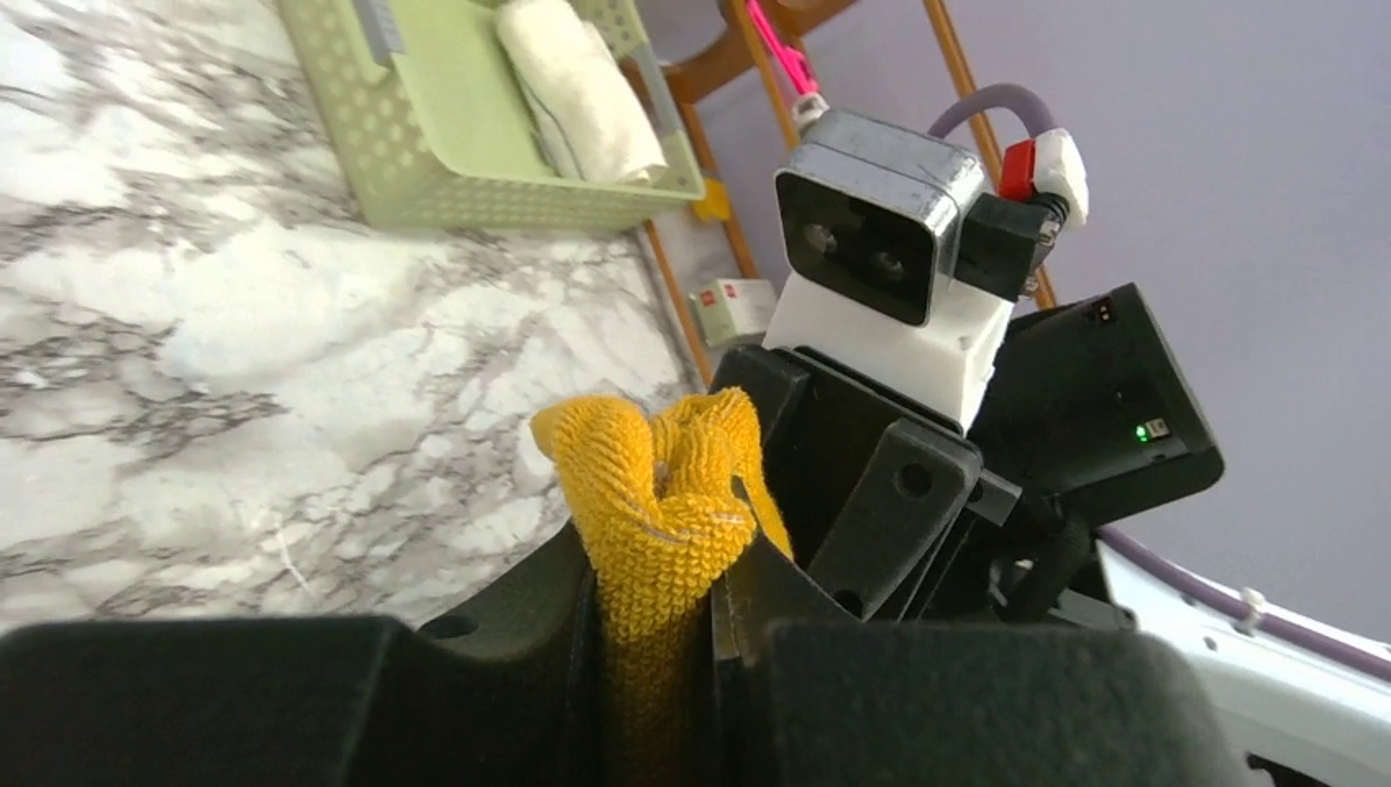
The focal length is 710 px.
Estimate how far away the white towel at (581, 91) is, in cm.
56.2
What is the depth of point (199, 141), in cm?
34.2
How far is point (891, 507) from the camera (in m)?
0.159
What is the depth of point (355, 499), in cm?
35.2
